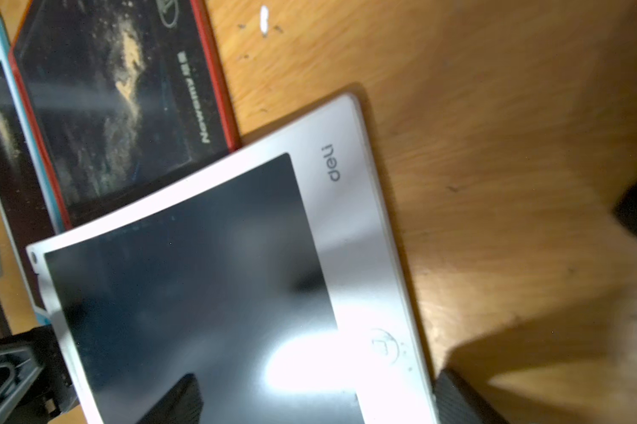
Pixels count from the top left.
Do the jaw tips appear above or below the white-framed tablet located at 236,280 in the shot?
below

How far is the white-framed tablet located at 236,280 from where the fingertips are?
4.7 centimetres

